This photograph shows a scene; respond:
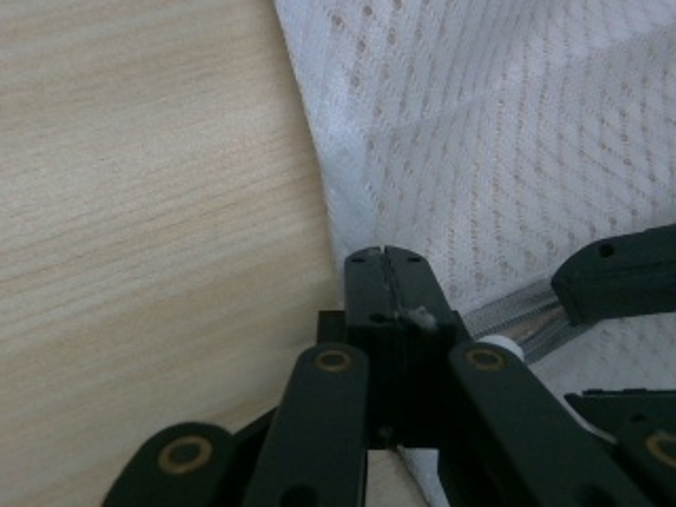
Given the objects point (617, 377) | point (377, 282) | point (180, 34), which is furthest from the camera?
point (617, 377)

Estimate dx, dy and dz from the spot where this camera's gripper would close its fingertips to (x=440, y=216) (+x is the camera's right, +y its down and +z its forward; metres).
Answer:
(0.015, -0.017, 0.005)

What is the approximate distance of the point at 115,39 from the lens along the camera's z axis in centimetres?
10.2

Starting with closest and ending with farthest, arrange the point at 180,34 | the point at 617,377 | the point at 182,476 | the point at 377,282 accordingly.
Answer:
1. the point at 182,476
2. the point at 377,282
3. the point at 180,34
4. the point at 617,377

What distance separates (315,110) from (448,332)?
0.206ft

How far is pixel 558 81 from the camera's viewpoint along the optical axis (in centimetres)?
12.6

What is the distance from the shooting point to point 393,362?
7.4 cm

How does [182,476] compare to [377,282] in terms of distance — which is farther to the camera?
[377,282]

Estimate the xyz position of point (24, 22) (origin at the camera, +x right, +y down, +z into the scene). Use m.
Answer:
(-0.066, -0.049, 0.098)

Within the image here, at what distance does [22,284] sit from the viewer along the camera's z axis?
3.70 inches

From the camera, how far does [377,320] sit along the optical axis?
75 millimetres

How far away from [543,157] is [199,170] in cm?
9.0

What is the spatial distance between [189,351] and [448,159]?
0.079 meters

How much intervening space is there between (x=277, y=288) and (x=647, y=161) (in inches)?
4.42

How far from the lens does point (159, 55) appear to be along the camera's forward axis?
10.4 centimetres

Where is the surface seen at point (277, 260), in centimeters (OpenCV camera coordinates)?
(-1.4, 0.2, 10.7)

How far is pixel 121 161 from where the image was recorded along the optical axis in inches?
3.94

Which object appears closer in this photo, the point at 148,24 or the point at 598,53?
the point at 148,24

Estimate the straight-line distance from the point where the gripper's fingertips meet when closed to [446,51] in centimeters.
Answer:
6.0

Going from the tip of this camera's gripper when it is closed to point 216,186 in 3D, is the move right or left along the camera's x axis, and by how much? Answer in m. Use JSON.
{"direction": "left", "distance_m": 0.039}

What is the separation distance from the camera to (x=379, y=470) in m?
0.094

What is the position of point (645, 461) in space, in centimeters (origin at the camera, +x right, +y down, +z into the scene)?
(3.5, 2.4, 5.1)

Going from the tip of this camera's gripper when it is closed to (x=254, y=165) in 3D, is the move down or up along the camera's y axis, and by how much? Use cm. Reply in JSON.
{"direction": "up", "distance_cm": 2.8}

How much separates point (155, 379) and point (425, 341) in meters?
0.061

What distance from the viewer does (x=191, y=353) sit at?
0.334 ft

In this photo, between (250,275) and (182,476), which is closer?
(182,476)

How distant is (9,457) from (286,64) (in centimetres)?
10.4
